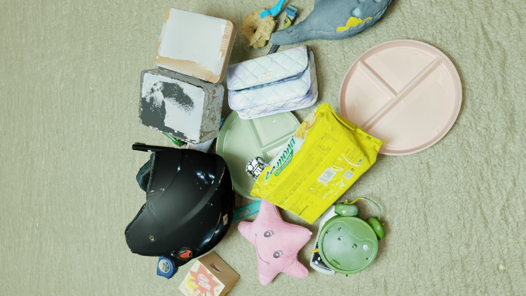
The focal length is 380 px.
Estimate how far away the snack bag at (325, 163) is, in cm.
74.7
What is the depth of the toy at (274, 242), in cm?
82.9
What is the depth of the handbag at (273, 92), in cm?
82.2
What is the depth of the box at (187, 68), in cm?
81.3
